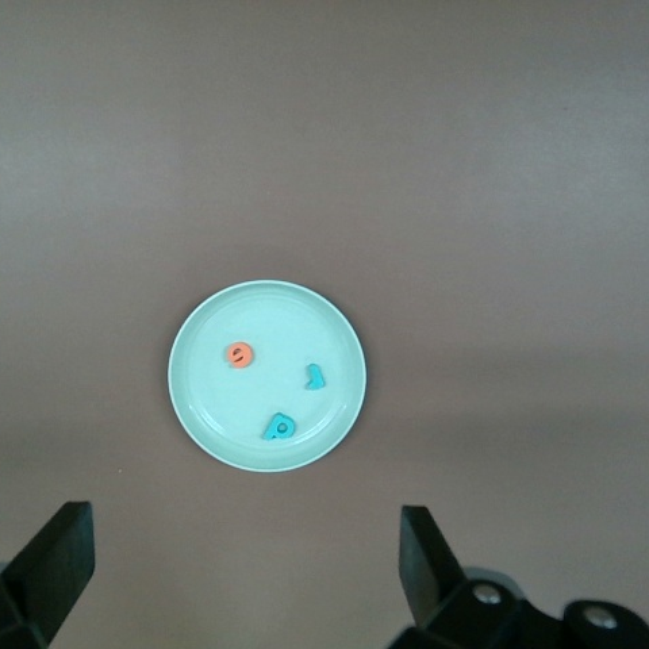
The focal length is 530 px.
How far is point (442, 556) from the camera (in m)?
0.12
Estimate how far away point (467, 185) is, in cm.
51.7
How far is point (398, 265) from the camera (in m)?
0.53
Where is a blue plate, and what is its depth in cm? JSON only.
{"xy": [272, 413], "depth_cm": 55.0}
